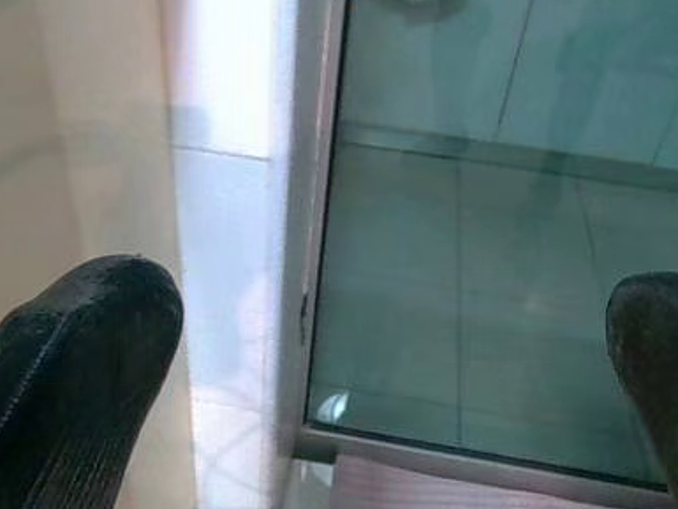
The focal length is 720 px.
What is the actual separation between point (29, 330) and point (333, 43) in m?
0.517

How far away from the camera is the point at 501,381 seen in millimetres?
909

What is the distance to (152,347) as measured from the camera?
3.60 inches

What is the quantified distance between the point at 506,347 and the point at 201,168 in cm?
51.8

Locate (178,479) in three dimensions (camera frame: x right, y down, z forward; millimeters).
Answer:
(-159, 223, 719)

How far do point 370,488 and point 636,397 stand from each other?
0.894 meters

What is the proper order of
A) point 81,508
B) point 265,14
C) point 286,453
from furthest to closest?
1. point 286,453
2. point 265,14
3. point 81,508

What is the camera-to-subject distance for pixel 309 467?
957 mm

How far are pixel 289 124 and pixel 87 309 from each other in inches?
15.90

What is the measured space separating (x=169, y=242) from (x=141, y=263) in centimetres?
42.4

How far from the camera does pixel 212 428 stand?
28.19 inches

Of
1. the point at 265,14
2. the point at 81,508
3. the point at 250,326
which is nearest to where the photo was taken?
the point at 81,508

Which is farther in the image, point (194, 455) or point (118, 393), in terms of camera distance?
point (194, 455)

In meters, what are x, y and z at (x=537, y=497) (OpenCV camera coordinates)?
(0.263, 0.321, 0.962)

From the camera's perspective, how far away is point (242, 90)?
1.489 feet

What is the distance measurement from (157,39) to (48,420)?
39.3cm

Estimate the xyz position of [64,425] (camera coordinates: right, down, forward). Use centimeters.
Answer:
(-2.6, 1.6, 6.9)

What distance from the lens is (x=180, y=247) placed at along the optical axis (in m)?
0.539

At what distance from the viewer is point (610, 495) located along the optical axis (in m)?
0.956

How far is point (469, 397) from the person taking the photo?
36.65 inches

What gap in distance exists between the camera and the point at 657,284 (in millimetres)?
97

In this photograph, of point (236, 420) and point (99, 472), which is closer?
point (99, 472)

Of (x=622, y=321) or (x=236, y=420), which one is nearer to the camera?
(x=622, y=321)
